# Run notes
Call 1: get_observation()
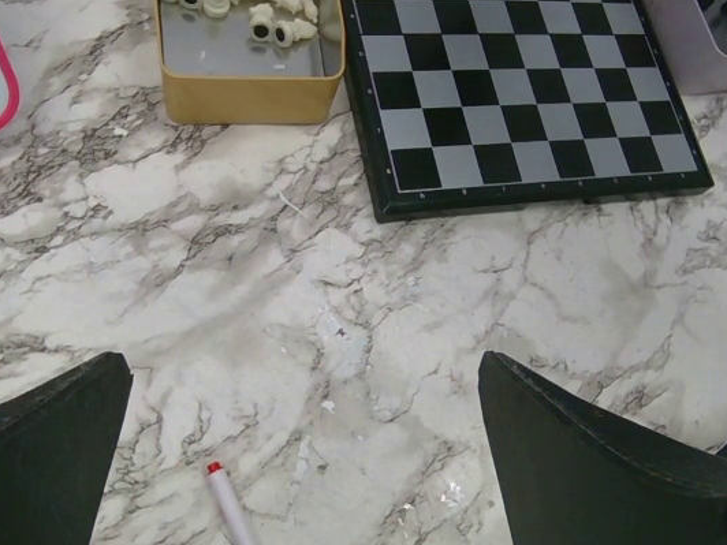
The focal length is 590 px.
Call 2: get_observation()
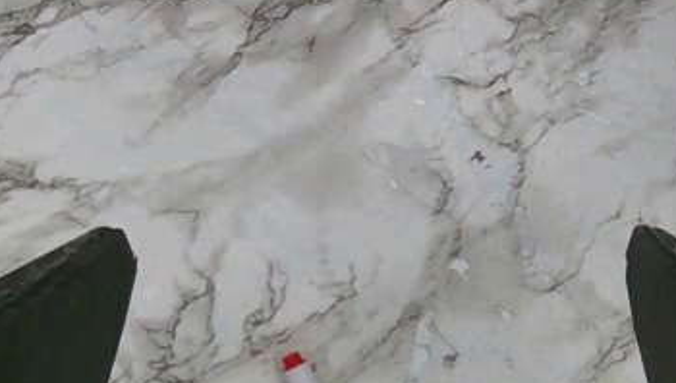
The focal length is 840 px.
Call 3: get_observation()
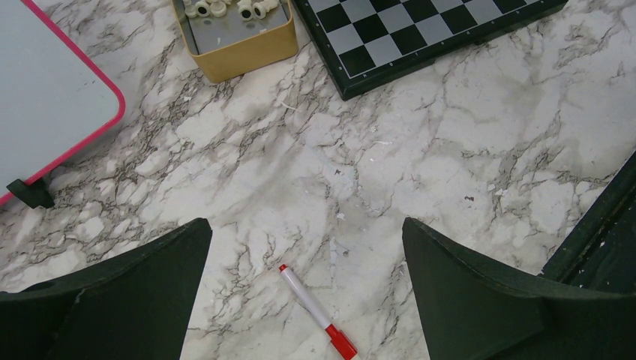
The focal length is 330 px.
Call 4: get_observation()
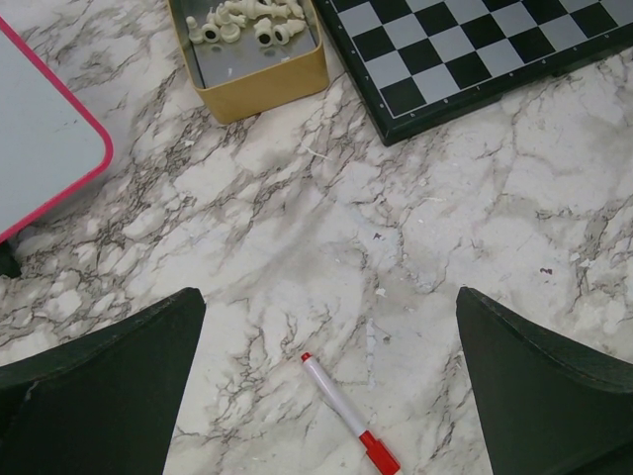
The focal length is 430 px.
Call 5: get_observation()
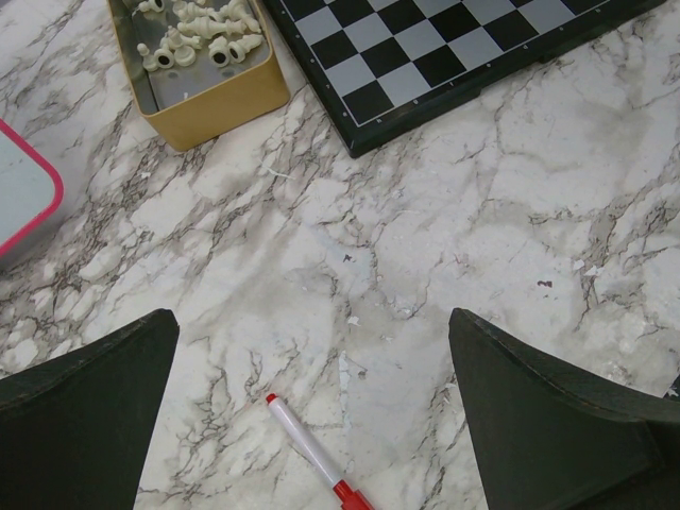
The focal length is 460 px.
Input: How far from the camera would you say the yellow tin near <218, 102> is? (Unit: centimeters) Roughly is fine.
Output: 36 cm
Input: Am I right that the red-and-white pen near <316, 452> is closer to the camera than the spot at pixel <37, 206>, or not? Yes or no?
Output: yes
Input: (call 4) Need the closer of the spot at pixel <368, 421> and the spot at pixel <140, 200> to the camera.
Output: the spot at pixel <368, 421>
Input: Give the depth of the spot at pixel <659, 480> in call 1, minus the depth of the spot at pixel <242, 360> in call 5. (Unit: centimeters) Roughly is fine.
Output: -25 cm
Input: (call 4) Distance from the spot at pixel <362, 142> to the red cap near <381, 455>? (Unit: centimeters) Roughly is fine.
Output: 25 cm
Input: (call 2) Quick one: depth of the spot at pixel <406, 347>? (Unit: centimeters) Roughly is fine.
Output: 34 cm
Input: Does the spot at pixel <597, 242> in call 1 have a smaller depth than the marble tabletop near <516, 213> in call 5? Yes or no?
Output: no
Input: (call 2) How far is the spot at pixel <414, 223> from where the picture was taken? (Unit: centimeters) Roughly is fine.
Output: 34 cm
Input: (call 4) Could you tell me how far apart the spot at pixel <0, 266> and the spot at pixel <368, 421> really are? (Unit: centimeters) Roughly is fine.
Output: 32 cm
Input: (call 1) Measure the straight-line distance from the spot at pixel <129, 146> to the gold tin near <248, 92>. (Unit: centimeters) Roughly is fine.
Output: 9 cm
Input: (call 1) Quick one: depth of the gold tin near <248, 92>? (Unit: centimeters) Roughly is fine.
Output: 37 cm
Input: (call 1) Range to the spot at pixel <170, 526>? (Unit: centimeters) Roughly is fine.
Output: 32 cm
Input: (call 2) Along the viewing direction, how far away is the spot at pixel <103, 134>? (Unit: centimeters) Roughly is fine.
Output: 33 cm
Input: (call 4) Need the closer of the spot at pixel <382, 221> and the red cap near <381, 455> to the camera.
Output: the red cap near <381, 455>
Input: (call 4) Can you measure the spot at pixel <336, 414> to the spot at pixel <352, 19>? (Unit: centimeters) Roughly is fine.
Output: 35 cm
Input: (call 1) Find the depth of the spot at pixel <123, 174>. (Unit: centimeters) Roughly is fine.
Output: 37 cm
